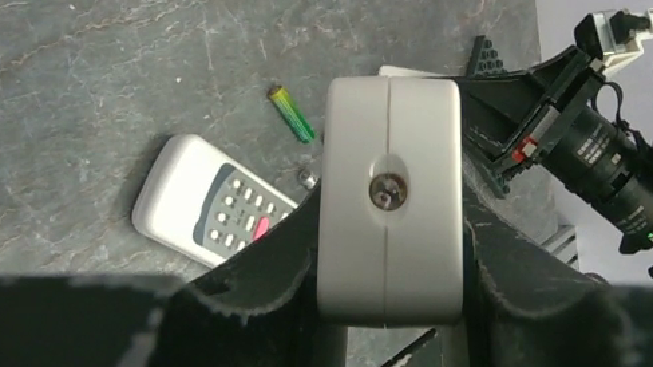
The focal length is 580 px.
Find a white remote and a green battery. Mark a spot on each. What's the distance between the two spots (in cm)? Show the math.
White remote: pixel (208, 206), depth ≈ 29.3 cm
Green battery: pixel (278, 95), depth ≈ 35.6 cm
Difference across the image ≈ 6.1 cm
Depth difference = 35.6 - 29.3 = 6.3 cm
Total distance = sqrt(difference across the image^2 + depth difference^2) = sqrt(6.1^2 + 6.3^2) = 8.8 cm
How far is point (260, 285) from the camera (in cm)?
7.3
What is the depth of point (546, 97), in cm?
41.6
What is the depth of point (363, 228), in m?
0.079
